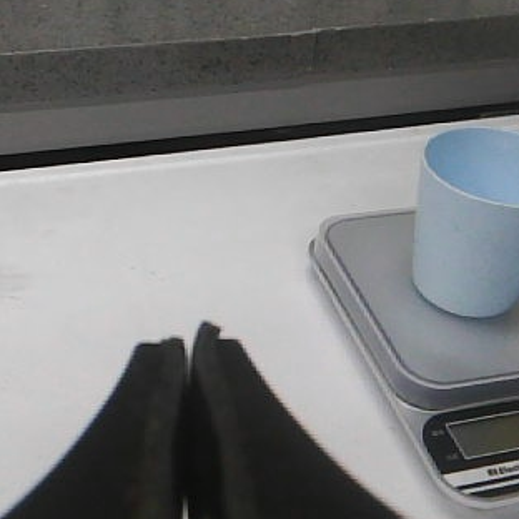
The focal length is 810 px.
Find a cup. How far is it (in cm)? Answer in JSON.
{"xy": [493, 258], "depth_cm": 40.8}
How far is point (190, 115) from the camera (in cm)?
64.2
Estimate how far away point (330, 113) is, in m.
0.68
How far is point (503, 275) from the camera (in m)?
0.42
